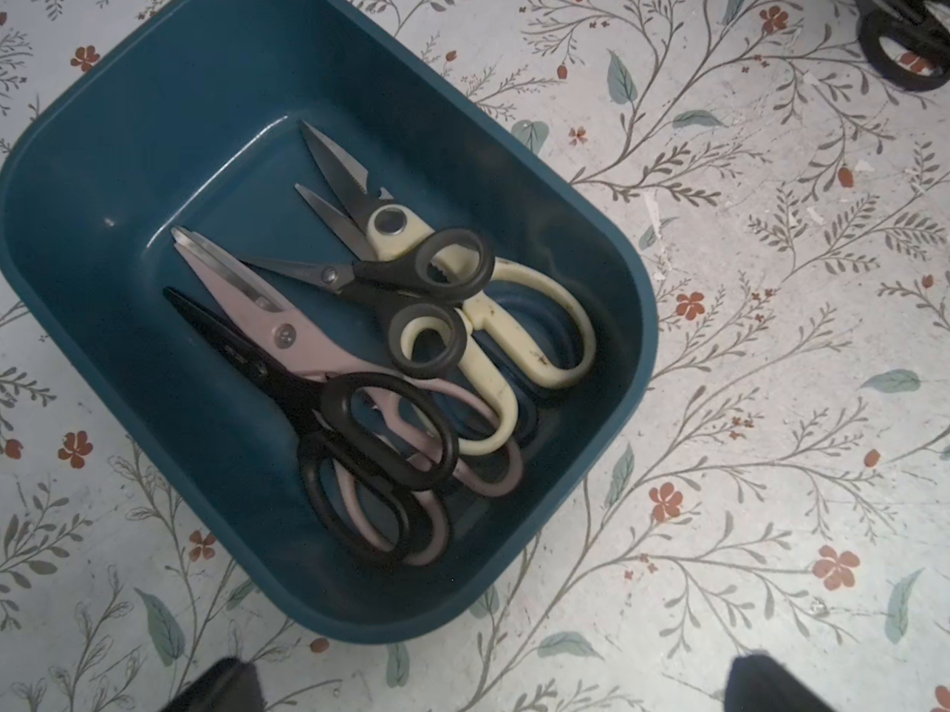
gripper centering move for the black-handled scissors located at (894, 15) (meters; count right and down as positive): +0.216, -0.140
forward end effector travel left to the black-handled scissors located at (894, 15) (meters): 0.258
